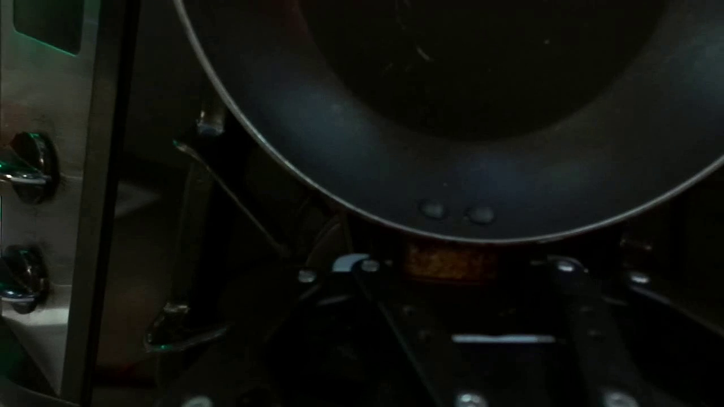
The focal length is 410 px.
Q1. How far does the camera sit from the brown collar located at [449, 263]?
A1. 14.1 cm

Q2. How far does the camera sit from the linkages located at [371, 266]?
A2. 12.5 cm

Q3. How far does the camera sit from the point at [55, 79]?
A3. 23.8 cm

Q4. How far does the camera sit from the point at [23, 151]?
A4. 24.8 cm

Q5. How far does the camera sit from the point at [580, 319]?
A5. 9.4 cm

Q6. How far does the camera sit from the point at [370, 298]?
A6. 10.7 cm

